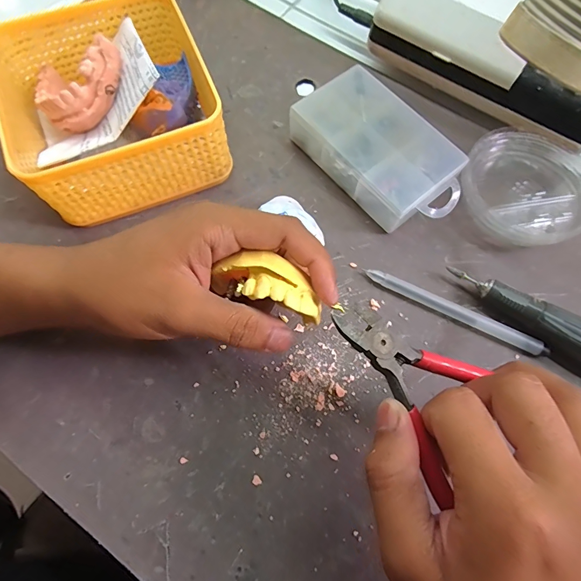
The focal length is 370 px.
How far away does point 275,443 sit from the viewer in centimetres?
22.7

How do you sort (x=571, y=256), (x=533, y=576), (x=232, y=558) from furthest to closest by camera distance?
1. (x=571, y=256)
2. (x=232, y=558)
3. (x=533, y=576)

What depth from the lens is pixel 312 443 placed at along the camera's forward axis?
0.228 metres

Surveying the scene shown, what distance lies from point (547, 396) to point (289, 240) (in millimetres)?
126

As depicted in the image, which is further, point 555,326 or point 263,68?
point 263,68

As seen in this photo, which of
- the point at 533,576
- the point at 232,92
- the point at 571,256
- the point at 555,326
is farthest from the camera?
the point at 232,92

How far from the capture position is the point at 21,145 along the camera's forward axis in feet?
0.784

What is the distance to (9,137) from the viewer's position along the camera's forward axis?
0.743 feet

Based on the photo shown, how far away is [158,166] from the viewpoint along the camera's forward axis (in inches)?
9.46

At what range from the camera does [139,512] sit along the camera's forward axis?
21.4 centimetres

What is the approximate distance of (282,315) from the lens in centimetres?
25.2

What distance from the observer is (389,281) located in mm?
256

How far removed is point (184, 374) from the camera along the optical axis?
240 millimetres

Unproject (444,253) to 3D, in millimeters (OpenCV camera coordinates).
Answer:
(114, -27, 272)

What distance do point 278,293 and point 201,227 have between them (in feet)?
0.160

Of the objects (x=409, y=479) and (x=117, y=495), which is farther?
(x=117, y=495)

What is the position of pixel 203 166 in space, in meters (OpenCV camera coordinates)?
(-0.061, -0.087, 0.258)

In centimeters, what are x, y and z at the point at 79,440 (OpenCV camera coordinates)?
(-12.9, 9.1, 22.5)

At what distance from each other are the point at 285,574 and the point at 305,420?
0.269ft

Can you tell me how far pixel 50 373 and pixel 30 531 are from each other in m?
0.361

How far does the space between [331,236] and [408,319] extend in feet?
0.266

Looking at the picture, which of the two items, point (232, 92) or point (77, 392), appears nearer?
point (77, 392)

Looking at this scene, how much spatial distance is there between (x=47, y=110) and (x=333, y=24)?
25.9cm
